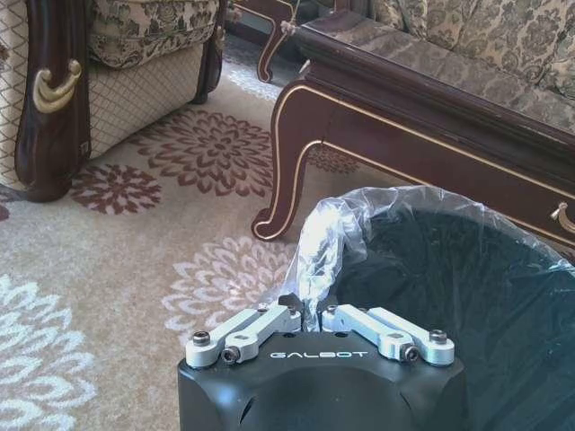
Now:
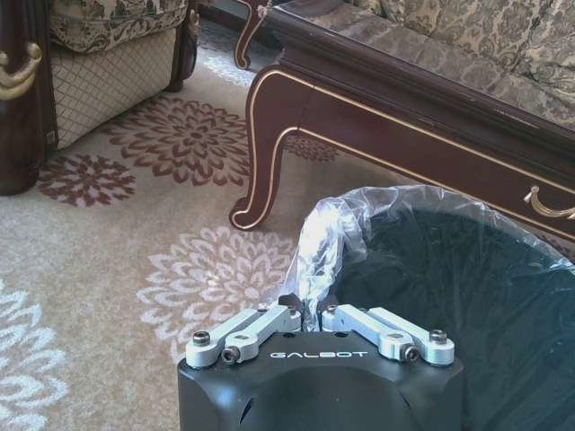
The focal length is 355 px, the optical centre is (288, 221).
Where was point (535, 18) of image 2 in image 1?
[561, 31]
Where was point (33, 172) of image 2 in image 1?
[67, 181]
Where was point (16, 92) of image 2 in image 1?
[56, 106]
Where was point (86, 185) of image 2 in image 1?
[115, 193]
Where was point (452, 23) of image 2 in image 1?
[474, 37]
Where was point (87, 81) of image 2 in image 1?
[120, 94]
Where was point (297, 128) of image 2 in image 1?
[321, 142]
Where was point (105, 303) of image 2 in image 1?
[132, 308]
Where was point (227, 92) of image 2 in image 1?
[250, 105]
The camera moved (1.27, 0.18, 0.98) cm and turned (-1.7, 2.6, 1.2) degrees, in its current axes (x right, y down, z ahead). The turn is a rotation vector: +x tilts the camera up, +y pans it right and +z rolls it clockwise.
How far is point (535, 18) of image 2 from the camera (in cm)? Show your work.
In image 1: (561, 31)
Lens distortion: small
Corrected for the turn = (561, 31) rotated by (1.7, -2.6, -1.2) degrees = (536, 18)
Disparity in x = 536 − 535 = 1 px, too small to triangulate
Depth by eye ≈ 188.2 cm
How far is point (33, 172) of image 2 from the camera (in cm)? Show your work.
In image 1: (67, 181)
Lens distortion: small
Corrected for the turn = (67, 181) rotated by (1.7, -2.6, -1.2) degrees = (42, 174)
Disparity in x = 42 − 33 = 9 px, too small to triangulate
Depth by eye ≈ 75.4 cm
